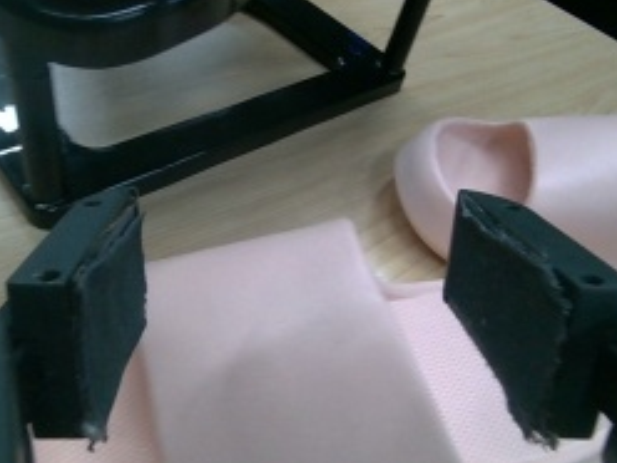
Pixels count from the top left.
the point at (317, 192) distance from lens:
0.296 metres
the point at (192, 108) distance from lens:
0.320 metres
the point at (404, 272) camera depth:
0.271 metres
